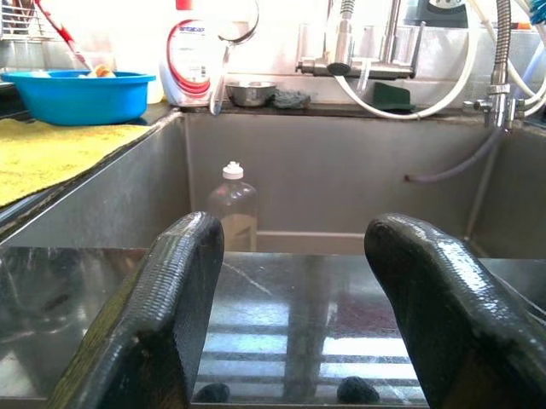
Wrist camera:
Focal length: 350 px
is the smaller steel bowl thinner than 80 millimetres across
Yes
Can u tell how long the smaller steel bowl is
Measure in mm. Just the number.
71
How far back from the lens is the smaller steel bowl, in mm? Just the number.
537
